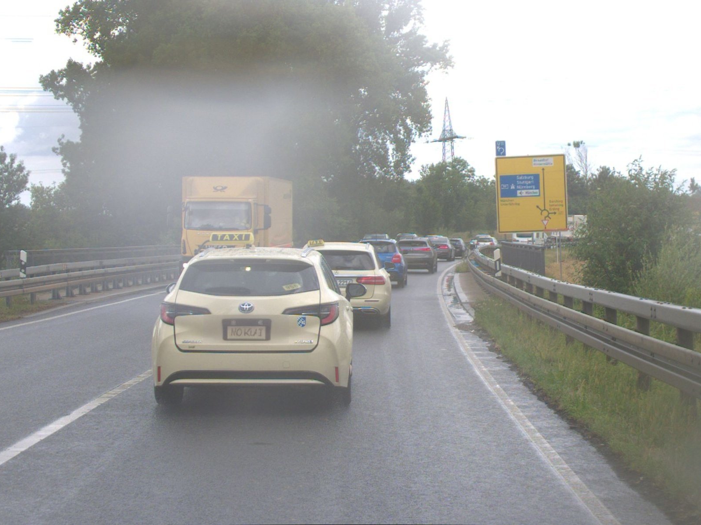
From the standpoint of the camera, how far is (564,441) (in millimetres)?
11505

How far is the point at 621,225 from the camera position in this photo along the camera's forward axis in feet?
90.7

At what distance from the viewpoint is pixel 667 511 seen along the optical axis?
27.7ft

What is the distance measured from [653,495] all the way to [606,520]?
0.76 metres

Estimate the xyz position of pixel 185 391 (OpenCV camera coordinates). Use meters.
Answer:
(-1.38, 1.08, 12.60)

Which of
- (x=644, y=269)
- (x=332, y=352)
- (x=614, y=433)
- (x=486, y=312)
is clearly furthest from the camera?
(x=486, y=312)

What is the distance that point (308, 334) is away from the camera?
12.5 meters

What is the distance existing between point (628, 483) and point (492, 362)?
9601 mm

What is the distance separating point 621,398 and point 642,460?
3.11 m

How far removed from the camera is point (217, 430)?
39.5 ft

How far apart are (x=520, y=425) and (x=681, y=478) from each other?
3398 millimetres

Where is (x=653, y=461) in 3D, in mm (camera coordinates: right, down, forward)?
(2019, 1318, 10010)

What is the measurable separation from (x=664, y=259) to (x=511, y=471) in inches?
724

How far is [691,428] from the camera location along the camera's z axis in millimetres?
11126

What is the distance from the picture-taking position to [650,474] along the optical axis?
9.29 m

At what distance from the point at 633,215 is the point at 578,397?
14.3 metres

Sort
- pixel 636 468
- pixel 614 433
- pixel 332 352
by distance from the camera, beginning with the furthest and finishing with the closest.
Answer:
pixel 332 352 → pixel 614 433 → pixel 636 468

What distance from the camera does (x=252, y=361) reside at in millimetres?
12355

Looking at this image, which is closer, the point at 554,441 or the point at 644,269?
the point at 554,441

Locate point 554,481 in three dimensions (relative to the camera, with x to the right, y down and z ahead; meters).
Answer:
(1.27, 1.37, 9.41)

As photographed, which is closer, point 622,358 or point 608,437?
point 608,437

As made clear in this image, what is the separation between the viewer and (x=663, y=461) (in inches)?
380

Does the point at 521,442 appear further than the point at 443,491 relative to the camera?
Yes
